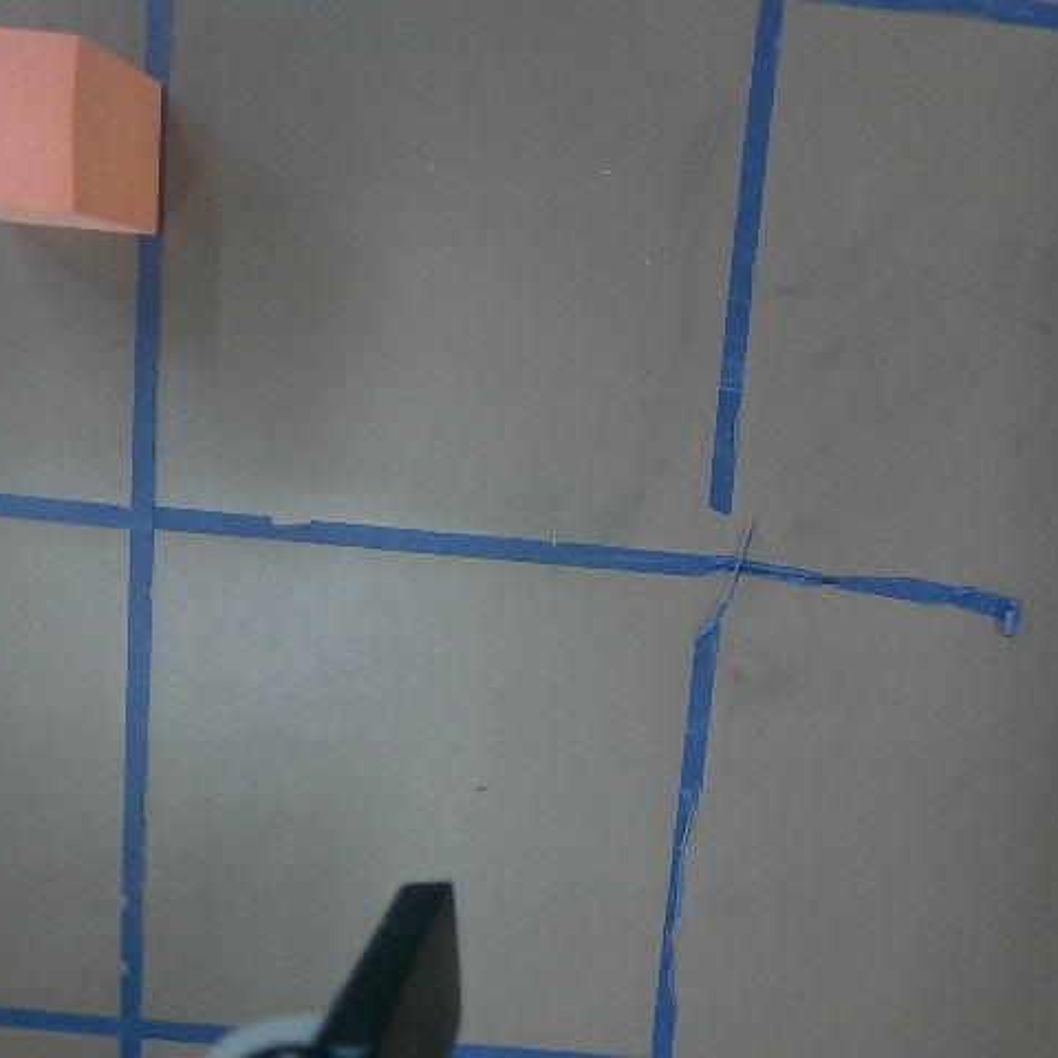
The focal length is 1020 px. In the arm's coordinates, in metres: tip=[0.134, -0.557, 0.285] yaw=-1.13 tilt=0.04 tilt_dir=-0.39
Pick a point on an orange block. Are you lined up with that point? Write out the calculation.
Orange block: pixel (67, 115)
Where the gripper would land: (698, 615)
Error right in the image: about -0.218 m
Error up in the image: about 0.194 m
Image right, in the arm's axes = (cos(yaw), sin(yaw)) = (cos(-1.13), sin(-1.13)) = (0.427, -0.904)
Image up, in the arm's axes = (-sin(yaw), cos(yaw)) = (0.904, 0.427)
Move = error right * image right + error up * image up = -0.218 * (0.427, -0.904) + 0.194 * (0.904, 0.427) = (0.082, 0.280) m
Goal = tip + move = (0.134, -0.557) + (0.082, 0.280) = (0.216, -0.277) m
Length of the move = sqrt(0.082^2 + 0.280^2) = 0.292 m
Lined up (within 0.02 m)? 0.292 >= 0.02, so no
